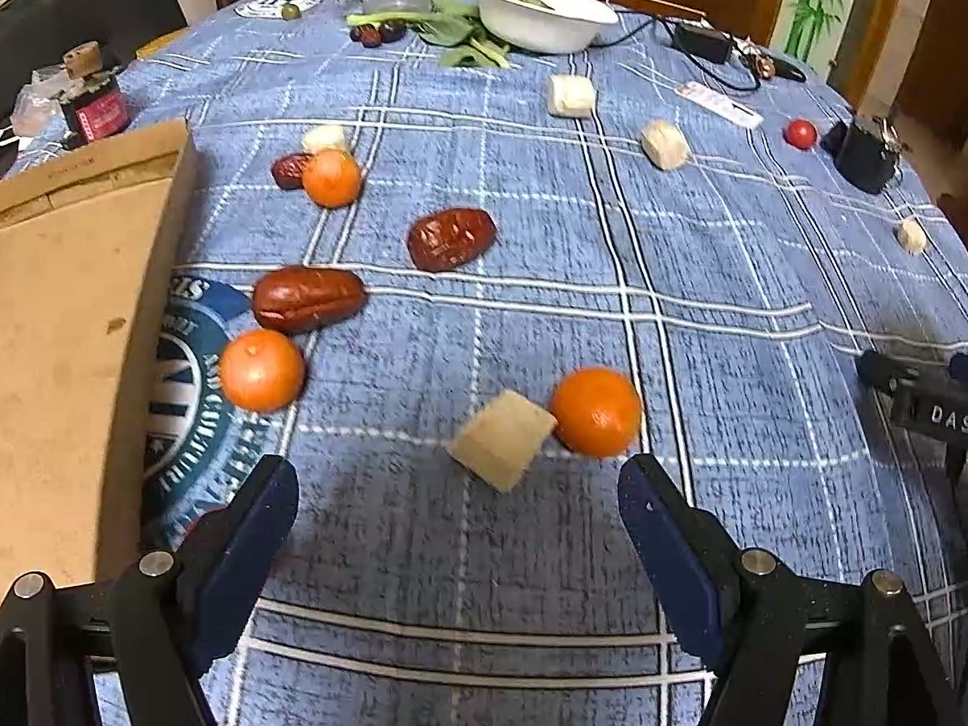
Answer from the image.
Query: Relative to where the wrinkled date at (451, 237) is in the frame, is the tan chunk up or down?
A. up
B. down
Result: B
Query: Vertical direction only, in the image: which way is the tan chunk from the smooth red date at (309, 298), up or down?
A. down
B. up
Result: A
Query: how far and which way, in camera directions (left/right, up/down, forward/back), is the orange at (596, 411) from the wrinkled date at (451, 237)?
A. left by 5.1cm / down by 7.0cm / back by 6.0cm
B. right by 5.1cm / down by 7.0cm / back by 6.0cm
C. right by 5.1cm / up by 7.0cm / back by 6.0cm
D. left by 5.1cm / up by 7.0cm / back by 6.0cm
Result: B
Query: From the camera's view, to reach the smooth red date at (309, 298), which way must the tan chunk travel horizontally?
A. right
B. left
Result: B
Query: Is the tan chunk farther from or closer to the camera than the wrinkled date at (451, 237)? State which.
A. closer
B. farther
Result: A
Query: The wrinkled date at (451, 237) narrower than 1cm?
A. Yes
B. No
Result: B
